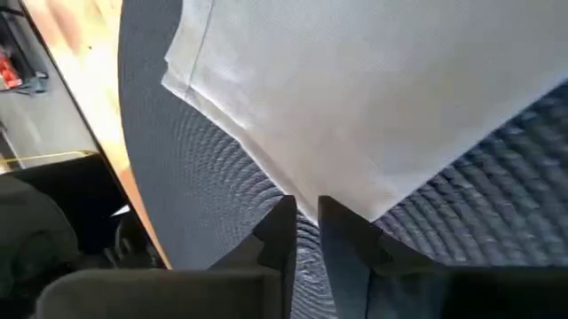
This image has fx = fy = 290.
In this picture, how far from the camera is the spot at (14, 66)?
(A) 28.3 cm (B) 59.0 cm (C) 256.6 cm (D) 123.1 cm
(C) 256.6 cm
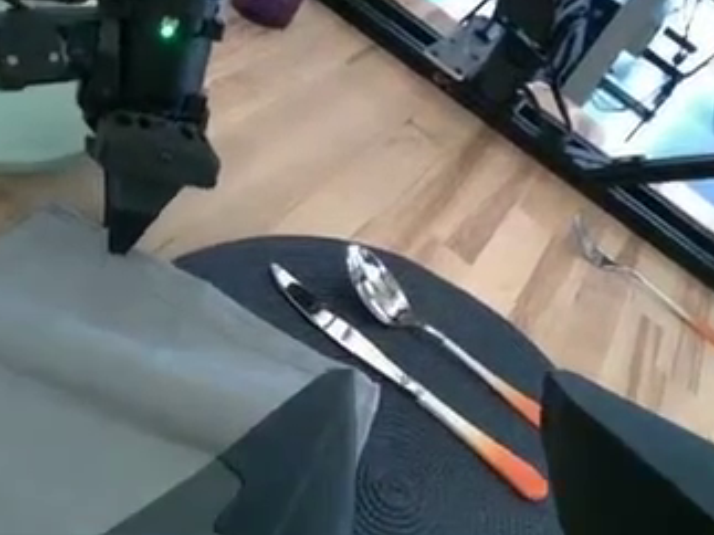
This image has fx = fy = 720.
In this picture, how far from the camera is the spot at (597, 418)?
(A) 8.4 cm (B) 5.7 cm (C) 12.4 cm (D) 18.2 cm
(A) 8.4 cm
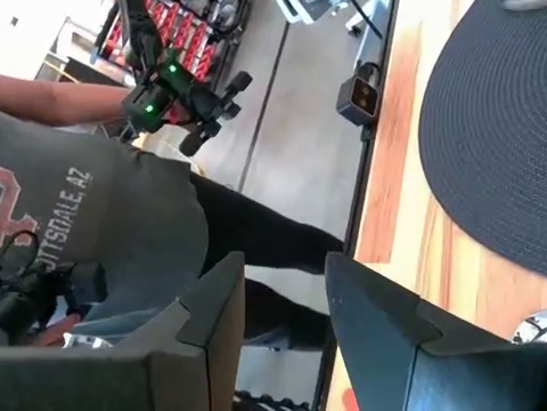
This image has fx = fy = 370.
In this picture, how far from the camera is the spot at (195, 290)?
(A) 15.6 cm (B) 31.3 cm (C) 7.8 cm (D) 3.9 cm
(C) 7.8 cm
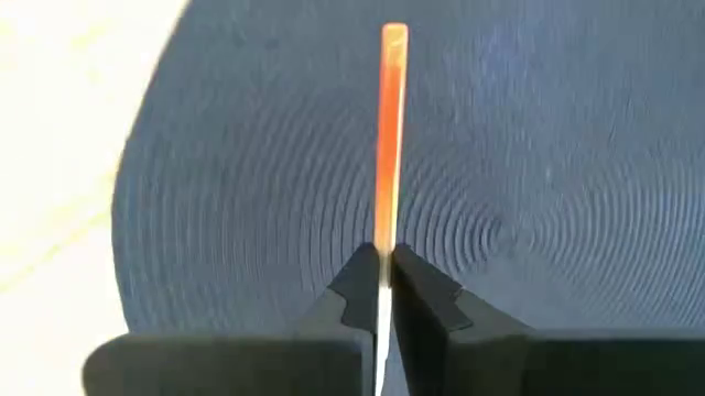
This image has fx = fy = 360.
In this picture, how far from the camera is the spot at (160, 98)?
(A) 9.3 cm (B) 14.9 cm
(B) 14.9 cm
